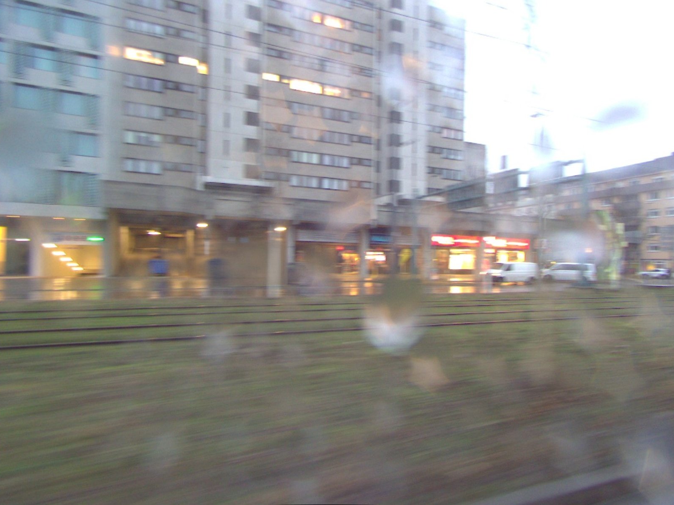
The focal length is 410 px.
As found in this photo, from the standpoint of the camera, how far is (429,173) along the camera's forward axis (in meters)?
57.1

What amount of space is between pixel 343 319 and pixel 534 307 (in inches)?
183

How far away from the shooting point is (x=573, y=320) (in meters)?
9.55

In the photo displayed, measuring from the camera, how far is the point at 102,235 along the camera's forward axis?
32.2 meters

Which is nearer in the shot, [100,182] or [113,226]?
[100,182]

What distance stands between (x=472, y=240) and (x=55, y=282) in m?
38.8

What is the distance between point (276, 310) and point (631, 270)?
67.8m

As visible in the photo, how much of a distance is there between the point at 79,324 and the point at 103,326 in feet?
1.47

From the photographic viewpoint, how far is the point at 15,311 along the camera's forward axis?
8878 mm

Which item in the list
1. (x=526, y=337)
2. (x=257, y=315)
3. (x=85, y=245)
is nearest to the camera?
(x=526, y=337)

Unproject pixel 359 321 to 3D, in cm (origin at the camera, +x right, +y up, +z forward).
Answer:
(47, -135, 848)

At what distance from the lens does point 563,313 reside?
10.4 meters

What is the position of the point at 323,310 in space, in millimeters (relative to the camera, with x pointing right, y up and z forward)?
(-330, -1373, 10111)

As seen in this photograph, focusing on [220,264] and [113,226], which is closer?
[220,264]

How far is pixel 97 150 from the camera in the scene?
30.3 metres

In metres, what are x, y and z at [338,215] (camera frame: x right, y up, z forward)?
(0.14, 3.21, 37.08)

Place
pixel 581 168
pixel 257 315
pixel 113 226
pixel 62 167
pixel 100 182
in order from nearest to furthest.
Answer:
1. pixel 257 315
2. pixel 581 168
3. pixel 100 182
4. pixel 62 167
5. pixel 113 226

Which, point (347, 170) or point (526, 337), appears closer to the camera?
point (526, 337)

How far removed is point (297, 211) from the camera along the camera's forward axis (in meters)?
35.5

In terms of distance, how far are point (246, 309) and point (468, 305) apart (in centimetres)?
639

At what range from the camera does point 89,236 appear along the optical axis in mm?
32359

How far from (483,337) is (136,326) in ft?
20.7

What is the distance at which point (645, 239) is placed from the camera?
7168cm
